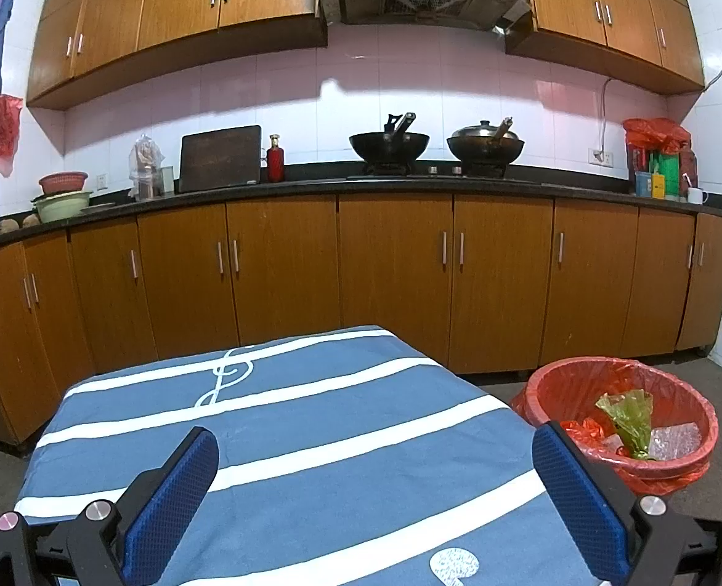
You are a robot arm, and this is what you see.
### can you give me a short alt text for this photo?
kitchen with wooden cupboards seen past two gripper fingers.

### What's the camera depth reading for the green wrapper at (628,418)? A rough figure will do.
~0.4 m

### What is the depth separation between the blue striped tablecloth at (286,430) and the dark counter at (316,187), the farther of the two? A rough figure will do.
~0.8 m

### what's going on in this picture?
a gripper is reaching over a blue and white striped cloth in a kitchen with wooden cabinets, a dark counter and a lined bin off to the right.

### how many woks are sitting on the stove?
two woks

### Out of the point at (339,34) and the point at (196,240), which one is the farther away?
The point at (339,34)

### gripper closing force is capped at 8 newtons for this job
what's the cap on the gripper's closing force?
it's capped at 8 newtons.

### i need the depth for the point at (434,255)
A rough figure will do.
~1.2 m

